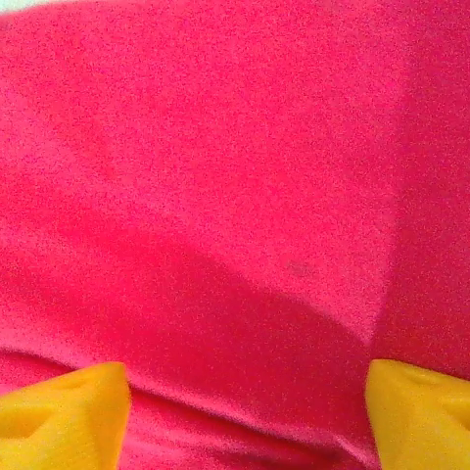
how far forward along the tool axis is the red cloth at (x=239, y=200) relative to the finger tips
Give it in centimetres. 2.5
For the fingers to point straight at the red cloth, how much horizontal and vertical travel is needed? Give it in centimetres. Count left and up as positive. (+0.2, +3.7)
